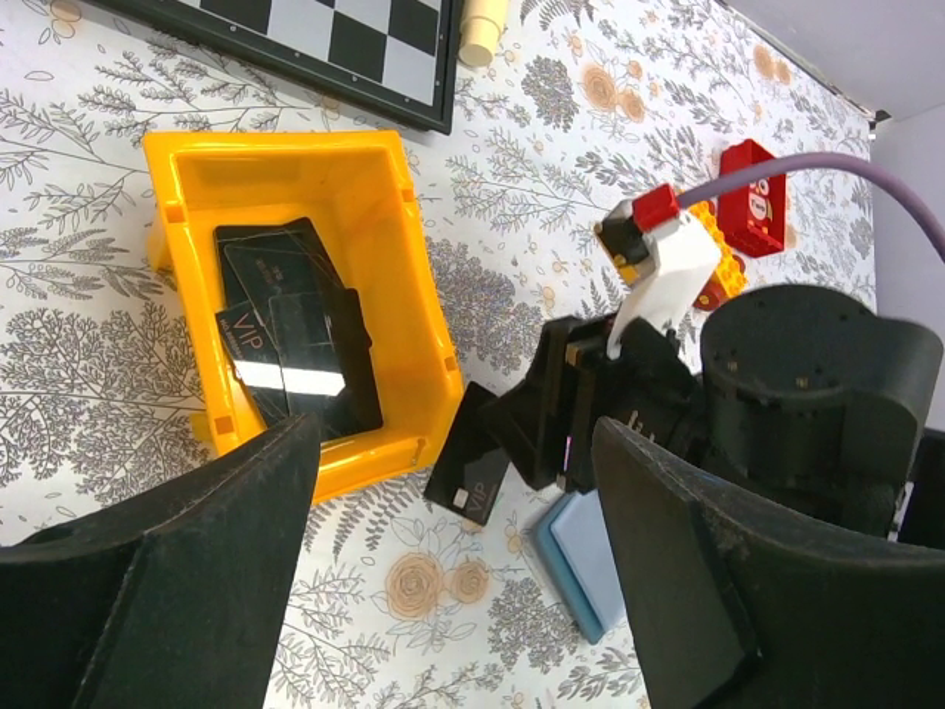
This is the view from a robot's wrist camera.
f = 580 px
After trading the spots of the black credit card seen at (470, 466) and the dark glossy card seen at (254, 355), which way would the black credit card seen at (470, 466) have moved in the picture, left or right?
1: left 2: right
1
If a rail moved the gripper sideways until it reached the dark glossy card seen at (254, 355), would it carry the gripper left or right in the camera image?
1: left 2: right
1
